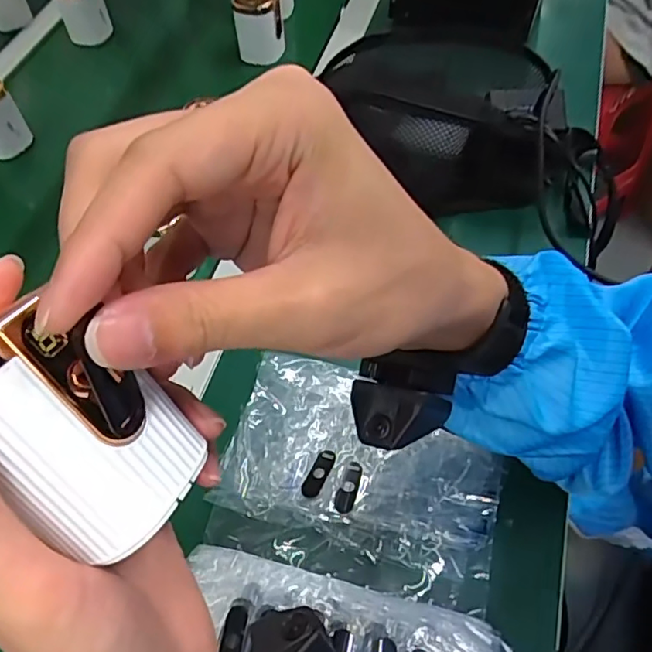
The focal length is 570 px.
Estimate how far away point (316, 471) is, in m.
0.426
